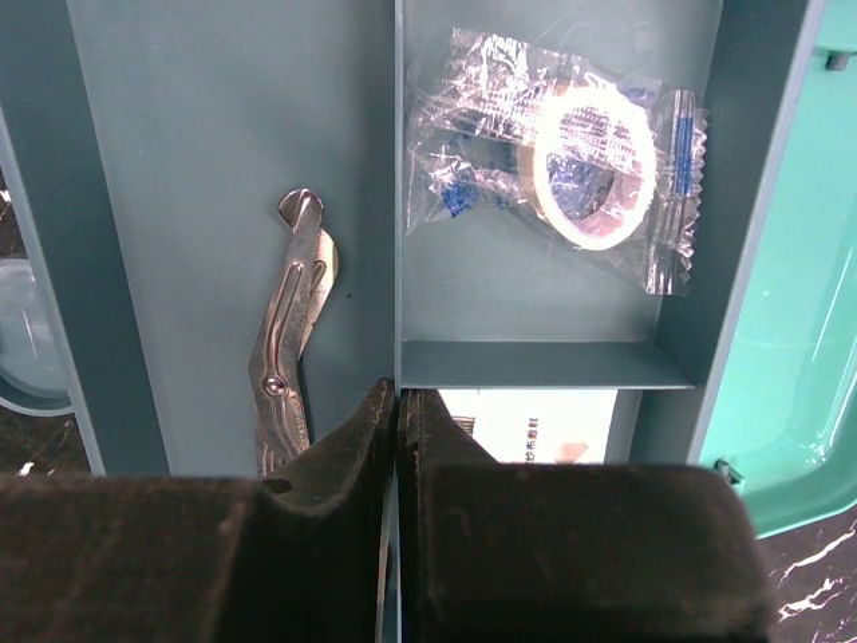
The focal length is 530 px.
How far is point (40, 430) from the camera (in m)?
0.283
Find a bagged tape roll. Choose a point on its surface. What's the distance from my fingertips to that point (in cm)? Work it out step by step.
Where the fingertips would meet: at (400, 386), depth: about 14.9 cm
Bagged tape roll: at (591, 130), depth: about 10.9 cm
Forward = object depth - fingertip depth = 10.9 - 14.9 = -4.0 cm
Right of the fingertips: about 4.2 cm
Down from the fingertips: about -5.7 cm
Total distance = sqrt(forward^2 + right^2 + down^2) = sqrt((-4.0)^2 + 4.2^2 + (-5.7)^2) = 8.1 cm
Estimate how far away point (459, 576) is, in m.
0.030
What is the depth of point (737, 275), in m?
0.111
